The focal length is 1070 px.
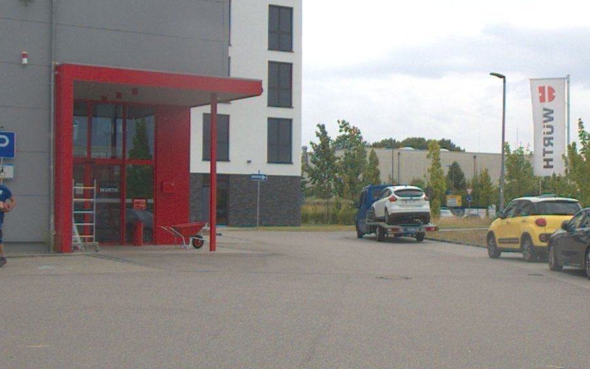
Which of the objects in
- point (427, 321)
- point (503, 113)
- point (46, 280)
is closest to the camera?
point (427, 321)

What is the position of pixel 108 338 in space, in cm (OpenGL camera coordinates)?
(-197, -157, -1160)

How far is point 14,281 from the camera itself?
1888 cm

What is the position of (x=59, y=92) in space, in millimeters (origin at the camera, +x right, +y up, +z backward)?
(-5688, 2138, -26629)

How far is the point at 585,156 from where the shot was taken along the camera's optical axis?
39.7 m

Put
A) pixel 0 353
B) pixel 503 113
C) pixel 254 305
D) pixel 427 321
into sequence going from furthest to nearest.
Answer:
pixel 503 113, pixel 254 305, pixel 427 321, pixel 0 353

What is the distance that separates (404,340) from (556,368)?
2262 mm

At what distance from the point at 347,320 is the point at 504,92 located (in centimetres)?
2613

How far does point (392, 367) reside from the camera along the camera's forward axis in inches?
380

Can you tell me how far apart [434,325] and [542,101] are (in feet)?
107

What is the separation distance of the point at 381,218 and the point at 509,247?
56.8 feet

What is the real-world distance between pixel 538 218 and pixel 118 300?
14.6 meters

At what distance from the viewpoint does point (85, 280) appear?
19291mm

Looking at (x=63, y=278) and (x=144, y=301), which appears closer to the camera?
(x=144, y=301)

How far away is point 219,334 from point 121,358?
1986 mm

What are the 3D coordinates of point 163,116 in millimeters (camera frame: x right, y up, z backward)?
(-3886, 1940, -32447)

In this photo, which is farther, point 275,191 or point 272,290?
point 275,191

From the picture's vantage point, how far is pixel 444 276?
832 inches

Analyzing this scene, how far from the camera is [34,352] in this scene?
10678 mm

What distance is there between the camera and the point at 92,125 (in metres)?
31.4

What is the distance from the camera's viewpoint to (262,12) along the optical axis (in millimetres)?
63212

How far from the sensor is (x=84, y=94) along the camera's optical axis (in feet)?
97.3

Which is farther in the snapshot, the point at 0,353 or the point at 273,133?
the point at 273,133
